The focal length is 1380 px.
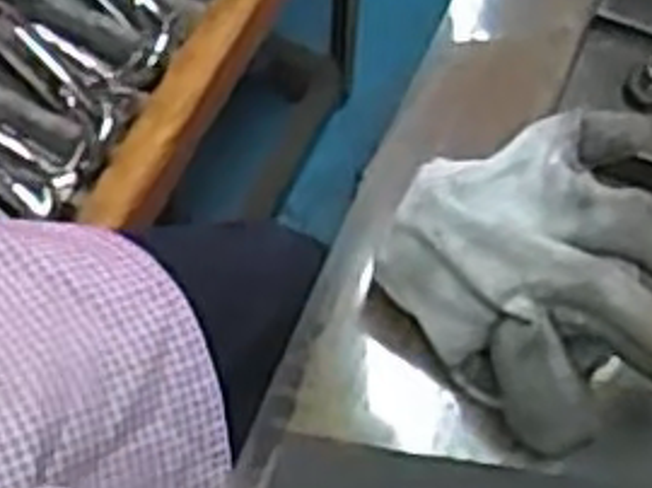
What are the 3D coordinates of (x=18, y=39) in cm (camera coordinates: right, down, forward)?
(-17.3, -11.5, 77.0)

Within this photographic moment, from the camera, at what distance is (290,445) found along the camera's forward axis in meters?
0.45

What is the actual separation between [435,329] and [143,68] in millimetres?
402

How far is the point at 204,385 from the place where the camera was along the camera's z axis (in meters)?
0.60

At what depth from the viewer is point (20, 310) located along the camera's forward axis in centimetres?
56.3

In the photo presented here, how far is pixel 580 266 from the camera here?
1.339 ft

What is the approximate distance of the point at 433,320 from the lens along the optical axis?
1.432ft

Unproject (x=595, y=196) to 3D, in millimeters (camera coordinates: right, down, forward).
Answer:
(79, -14, 416)

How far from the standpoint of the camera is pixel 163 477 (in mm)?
575

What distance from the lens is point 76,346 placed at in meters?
0.56

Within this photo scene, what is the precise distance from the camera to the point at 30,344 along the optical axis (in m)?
0.56

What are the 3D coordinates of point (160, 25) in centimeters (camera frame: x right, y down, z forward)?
(-9.6, -12.6, 80.2)

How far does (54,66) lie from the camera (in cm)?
78.7
